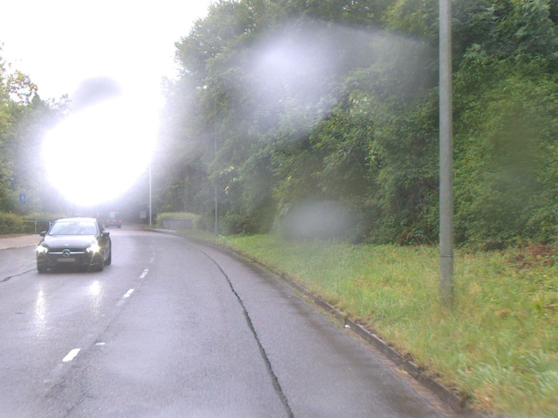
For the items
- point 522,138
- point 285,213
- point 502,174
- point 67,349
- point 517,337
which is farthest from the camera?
point 285,213

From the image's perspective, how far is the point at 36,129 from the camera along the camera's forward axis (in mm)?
46675

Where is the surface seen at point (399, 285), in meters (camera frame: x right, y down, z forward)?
(1.94, 1.19, 12.69)

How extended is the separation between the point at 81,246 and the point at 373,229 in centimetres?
954

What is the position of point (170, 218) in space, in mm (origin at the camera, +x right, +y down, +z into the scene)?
(-10378, 862, 73127)

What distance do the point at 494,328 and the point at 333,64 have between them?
26.2 meters

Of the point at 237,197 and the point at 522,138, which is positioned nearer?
the point at 522,138

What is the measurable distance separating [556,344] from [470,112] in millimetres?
13344

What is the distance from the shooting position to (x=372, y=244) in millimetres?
22751

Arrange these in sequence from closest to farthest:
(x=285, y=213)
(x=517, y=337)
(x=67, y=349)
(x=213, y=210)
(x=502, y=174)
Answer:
(x=517, y=337) < (x=67, y=349) < (x=502, y=174) < (x=285, y=213) < (x=213, y=210)

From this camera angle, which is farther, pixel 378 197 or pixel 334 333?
pixel 378 197

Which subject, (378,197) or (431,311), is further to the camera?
(378,197)

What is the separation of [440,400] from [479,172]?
12.3m

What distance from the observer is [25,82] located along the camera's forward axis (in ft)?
155

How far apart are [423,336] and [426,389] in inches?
47.4

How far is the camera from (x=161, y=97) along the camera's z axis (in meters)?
55.7

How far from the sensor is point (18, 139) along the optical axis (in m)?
46.0

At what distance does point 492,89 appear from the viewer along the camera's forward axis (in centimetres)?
1986

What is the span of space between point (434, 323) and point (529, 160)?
1059cm

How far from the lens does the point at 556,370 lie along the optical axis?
233 inches

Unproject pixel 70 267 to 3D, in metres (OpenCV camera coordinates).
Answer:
(-5.75, 1.55, 20.89)

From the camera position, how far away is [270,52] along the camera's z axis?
44.0 m

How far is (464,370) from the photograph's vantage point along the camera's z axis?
22.0 feet
